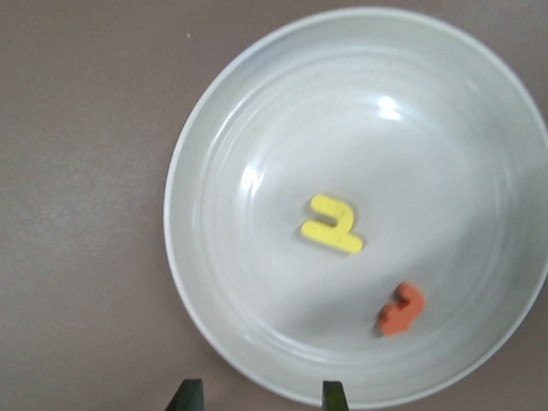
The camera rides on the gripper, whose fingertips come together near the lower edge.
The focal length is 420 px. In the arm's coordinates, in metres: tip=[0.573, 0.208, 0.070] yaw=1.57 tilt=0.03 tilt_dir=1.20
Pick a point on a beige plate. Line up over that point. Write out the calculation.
Beige plate: pixel (460, 155)
Where the gripper would land: (267, 347)
Offset right in the picture: about 0.106 m
Offset up in the picture: about 0.103 m
Picture right, in the arm's axes = (cos(yaw), sin(yaw)) = (cos(1.57), sin(1.57)) = (0.001, 1.000)
Picture up, in the arm's axes = (-sin(yaw), cos(yaw)) = (-1.000, 0.001)
Move = offset right * picture right + offset up * picture up = 0.106 * (0.001, 1.000) + 0.103 * (-1.000, 0.001) = (-0.103, 0.106) m
New position = tip + move = (0.573, 0.208) + (-0.103, 0.106) = (0.470, 0.314) m
Length of the move = sqrt((-0.103)^2 + 0.106^2) = 0.148 m
Lined up before moving (within 0.02 m)? 0.148 >= 0.02, so no
